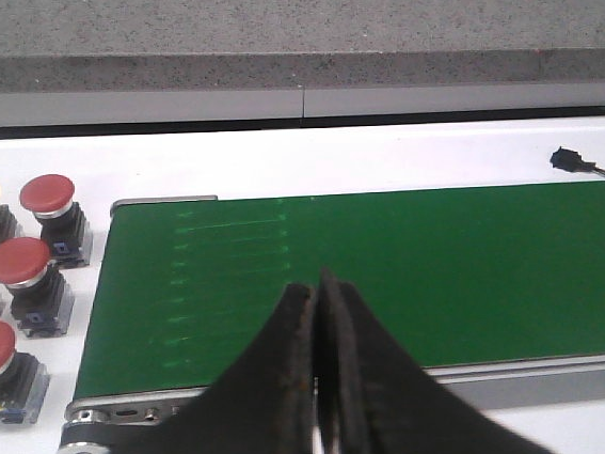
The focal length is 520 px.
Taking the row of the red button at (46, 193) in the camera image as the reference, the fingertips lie below it.
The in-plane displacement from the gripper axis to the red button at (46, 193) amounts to 20cm left and 6cm down.
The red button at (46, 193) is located 35cm from the end effector's fingertips.
